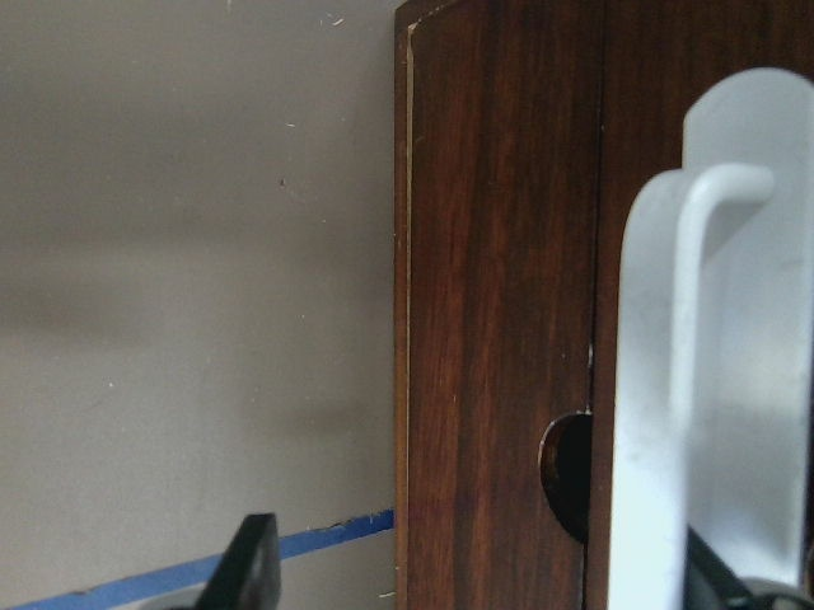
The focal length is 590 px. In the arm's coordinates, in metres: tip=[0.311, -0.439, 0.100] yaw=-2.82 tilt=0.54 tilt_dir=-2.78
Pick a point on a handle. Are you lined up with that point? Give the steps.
Handle: pixel (687, 381)
Spot straight below the gripper: (312, 430)
Error right in the picture ≈ 0.011 m
Error up in the picture ≈ 0.047 m
Picture right, in the arm's axes = (cos(yaw), sin(yaw)) = (cos(-2.82), sin(-2.82)) = (-0.949, -0.316)
Picture up, in the arm's axes = (-sin(yaw), cos(yaw)) = (0.316, -0.949)
Move = error right * picture right + error up * picture up = 0.011 * (-0.949, -0.316) + 0.047 * (0.316, -0.949) = (0.004, -0.048) m
Target = tip + move = (0.311, -0.439) + (0.004, -0.048) = (0.315, -0.487) m
Distance to move = sqrt(0.004^2 + (-0.048)^2) = 0.048 m
Lined up (within 0.02 m)? 0.048 >= 0.02, so no
